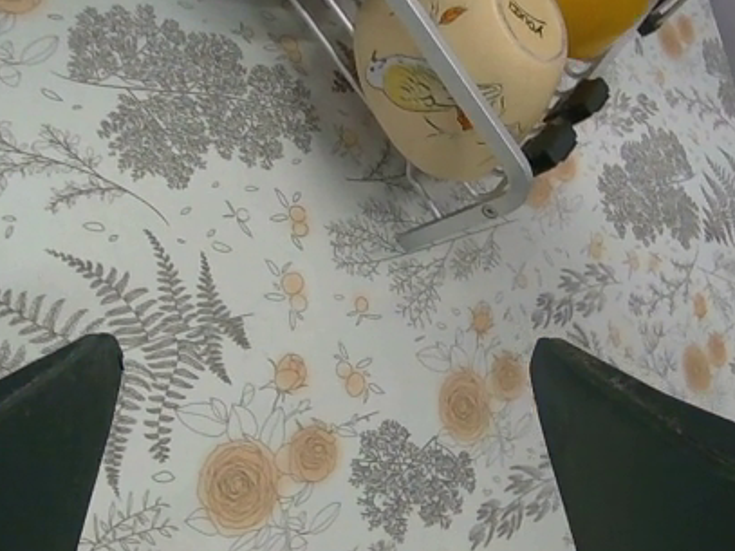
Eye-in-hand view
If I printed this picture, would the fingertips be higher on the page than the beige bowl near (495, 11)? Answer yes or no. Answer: No.
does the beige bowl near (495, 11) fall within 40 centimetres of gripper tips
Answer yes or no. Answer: Yes.
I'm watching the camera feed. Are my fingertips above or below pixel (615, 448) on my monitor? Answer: Above.
